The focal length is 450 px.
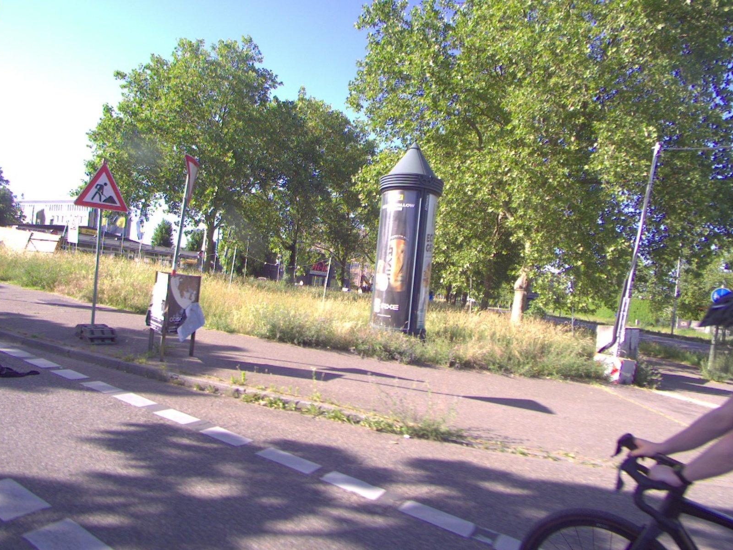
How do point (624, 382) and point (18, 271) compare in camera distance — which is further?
point (18, 271)

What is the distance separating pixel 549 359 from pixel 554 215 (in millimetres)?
7727

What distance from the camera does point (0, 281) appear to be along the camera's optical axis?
14.4 meters

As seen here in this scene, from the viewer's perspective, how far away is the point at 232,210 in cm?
2689

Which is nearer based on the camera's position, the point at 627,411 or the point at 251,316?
the point at 627,411

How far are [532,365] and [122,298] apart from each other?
10506 millimetres

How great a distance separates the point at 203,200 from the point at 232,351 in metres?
19.9

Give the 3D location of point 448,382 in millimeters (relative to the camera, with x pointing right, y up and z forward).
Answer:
(1521, -1933, 8475)

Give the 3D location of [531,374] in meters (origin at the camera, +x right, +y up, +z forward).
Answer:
(3.83, -2.24, 10.72)

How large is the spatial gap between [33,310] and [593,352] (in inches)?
579

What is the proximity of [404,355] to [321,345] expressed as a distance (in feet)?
5.96

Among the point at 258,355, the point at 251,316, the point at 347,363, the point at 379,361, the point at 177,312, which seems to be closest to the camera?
the point at 177,312

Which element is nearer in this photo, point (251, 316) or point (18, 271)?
point (251, 316)

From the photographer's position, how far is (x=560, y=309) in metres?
18.4

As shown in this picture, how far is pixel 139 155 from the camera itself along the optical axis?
27347 mm

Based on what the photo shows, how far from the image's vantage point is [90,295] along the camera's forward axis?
11582 millimetres

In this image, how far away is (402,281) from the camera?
11635 mm

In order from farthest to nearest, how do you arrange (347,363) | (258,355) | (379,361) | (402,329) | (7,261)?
(7,261)
(402,329)
(379,361)
(347,363)
(258,355)

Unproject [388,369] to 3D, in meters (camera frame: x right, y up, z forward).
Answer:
(0.42, -1.76, 8.72)

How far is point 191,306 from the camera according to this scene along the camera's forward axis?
7.01 m

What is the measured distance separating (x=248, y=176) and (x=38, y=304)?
20700 millimetres

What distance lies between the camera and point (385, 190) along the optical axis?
12.1 metres

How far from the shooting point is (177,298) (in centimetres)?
671
